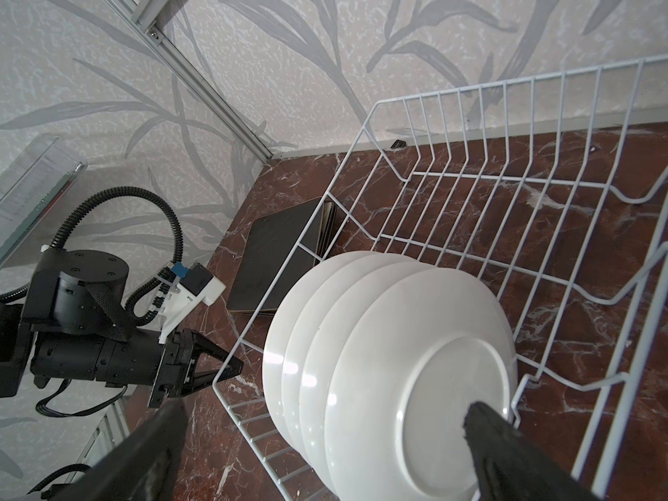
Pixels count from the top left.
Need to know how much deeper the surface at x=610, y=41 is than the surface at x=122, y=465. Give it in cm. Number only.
26.2

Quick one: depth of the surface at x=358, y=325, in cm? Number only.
18.6

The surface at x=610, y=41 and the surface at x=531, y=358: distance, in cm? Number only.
33.5

